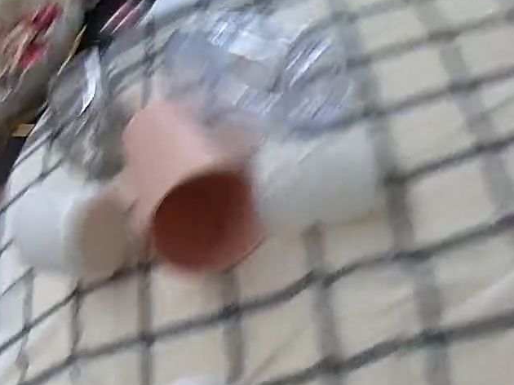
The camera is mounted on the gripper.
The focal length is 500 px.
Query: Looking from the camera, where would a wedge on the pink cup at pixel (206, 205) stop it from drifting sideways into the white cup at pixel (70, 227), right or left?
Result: Left.
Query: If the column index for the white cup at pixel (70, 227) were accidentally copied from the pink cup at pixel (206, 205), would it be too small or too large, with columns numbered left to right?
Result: Too large.
